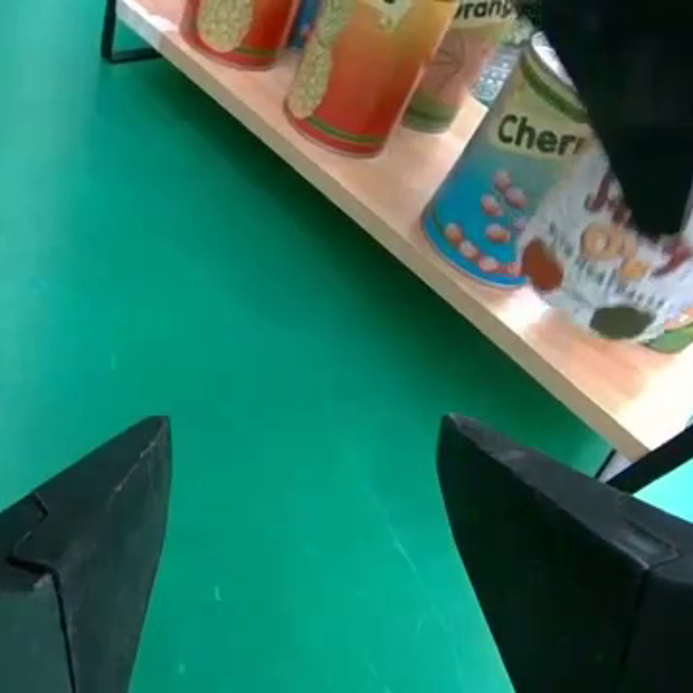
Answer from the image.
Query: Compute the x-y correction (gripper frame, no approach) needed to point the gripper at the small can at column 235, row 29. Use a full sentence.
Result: To line the gripper up with the small can at column 235, row 29 in its own frame, it should move 2.5 centimeters to the left and 9.8 centimeters up.
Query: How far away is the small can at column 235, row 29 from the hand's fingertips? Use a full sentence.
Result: The separation between the fingertips and the small can at column 235, row 29 measures 32.0 centimeters.
